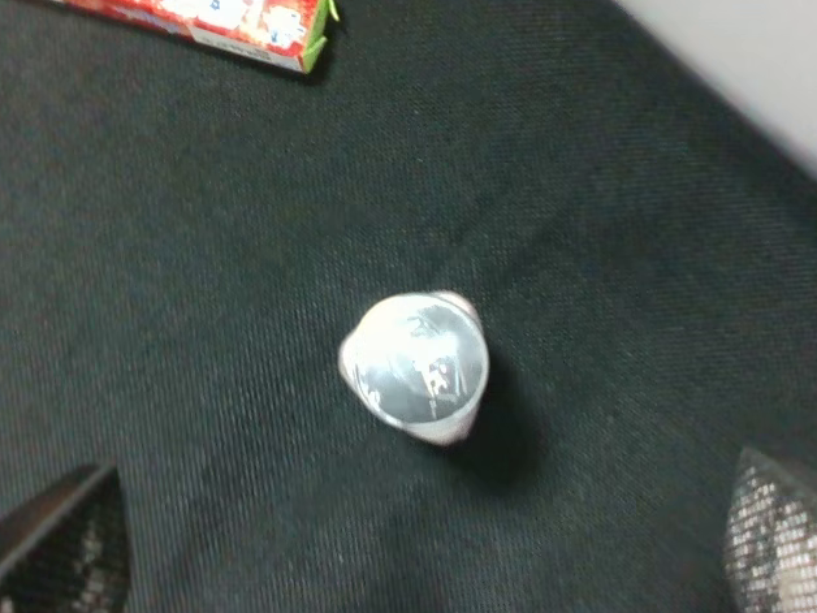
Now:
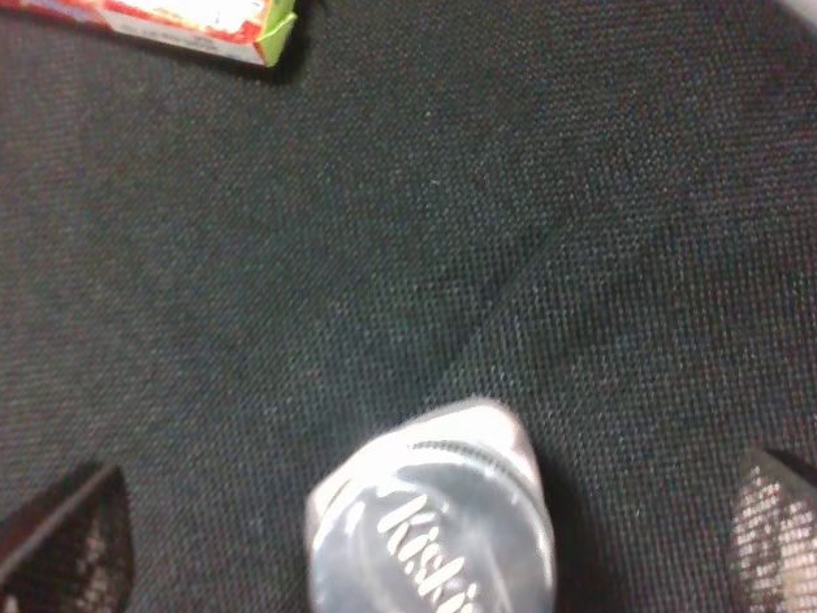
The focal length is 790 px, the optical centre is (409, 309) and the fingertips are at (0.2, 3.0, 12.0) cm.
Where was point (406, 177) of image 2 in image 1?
[399, 156]
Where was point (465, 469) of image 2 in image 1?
[442, 307]
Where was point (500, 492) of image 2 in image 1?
[460, 319]
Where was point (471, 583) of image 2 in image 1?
[443, 364]
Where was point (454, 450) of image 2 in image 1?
[440, 300]
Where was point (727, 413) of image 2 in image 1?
[611, 324]
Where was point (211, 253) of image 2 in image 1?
[261, 202]
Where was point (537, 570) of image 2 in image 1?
[480, 361]
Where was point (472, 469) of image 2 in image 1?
[446, 307]
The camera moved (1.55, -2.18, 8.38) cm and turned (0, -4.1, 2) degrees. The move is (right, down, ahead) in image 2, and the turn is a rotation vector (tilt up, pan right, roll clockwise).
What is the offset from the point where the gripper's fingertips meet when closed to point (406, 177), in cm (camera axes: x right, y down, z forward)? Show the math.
In image 1: (399, 156)
Lens distortion: small
With the camera's turn undone = (399, 156) rotated by (0, 4.1, -2) degrees = (450, 155)
Parallax in x = 450 - 406 = 44 px
Pixels from centre = 450 - 409 = 41 px
Depth = (focal length × move right - pixels from centre × move ahead) / parallax = (790 × 1.55 - 41 × 8.38) / 44 = (1224.5 - 343.58) / 44 = 880.92 / 44 = 20.0 cm
Right of the camera = (x - centre x) × depth / focal length = (406 - 409) × 20.0 / 790 = -0.1 cm
Down from the camera = (y - centre y) × depth / focal length = (177 - 309) × 20.0 / 790 = -3.3 cm
Offset = (right, down, depth) - fingertips = (-0.1, -3.3, 20.0) - (0.2, 3.0, 12.0) = (-0.3, -6.3, 8.0) cm
If I closed now, would that point be between the fingertips? no
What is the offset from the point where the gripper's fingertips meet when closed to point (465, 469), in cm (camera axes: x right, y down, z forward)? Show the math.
In image 1: (442, 307)
Lens distortion: small
With the camera's turn undone = (442, 307) rotated by (0, 4.1, -2) degrees = (499, 305)
Parallax in y = 305 - 469 = -164 px
Pixels from centre = 305 - 309 = -4 px
Depth = (focal length × move down - pixels from centre × move ahead) / parallax = (790 × (-2.18) - (-4) × 8.38) / (-164) = (-1722.2 - (-33.52)) / (-164) = -1688.68 / (-164) = 10.3 cm
Right of the camera = (x - centre x) × depth / focal length = (465 - 409) × 10.3 / 790 = 0.7 cm
Down from the camera = (y - centre y) × depth / focal length = (469 - 309) × 10.3 / 790 = 2.1 cm
Offset = (right, down, depth) - fingertips = (0.7, 2.1, 10.3) - (0.2, 3.0, 12.0) = (0.5, -0.9, -1.7) cm
If I closed now, would that point be between the fingertips? maybe
